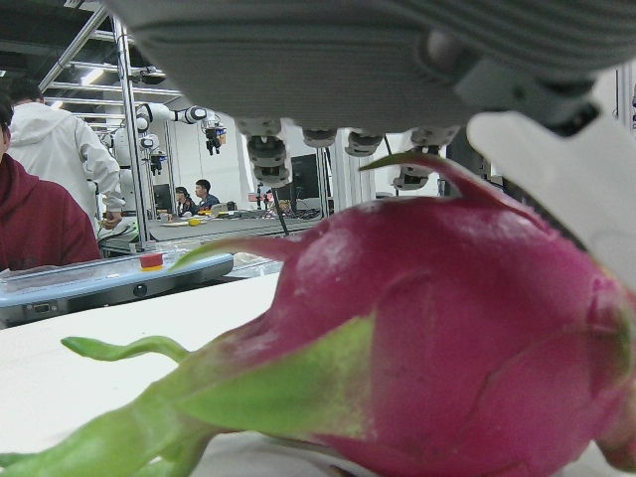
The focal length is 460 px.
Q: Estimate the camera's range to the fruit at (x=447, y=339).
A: It's about 12.4 centimeters away.
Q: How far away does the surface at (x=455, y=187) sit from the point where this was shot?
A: The depth is 15.8 centimeters.
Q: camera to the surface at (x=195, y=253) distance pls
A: Approximately 17.8 centimeters.
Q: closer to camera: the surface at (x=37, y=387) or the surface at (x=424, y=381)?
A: The surface at (x=424, y=381) is closest.
